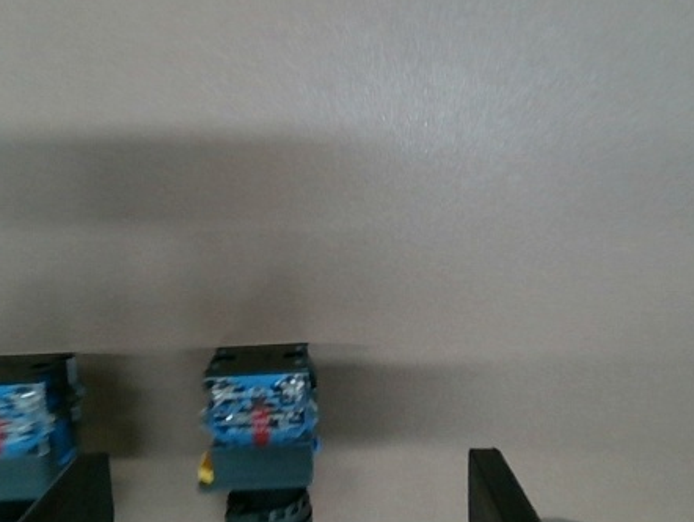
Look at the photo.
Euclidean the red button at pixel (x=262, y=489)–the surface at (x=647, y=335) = 144mm
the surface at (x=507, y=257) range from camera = 210mm
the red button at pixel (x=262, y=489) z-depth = 199mm
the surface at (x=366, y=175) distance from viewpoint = 202mm
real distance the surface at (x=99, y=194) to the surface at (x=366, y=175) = 89mm
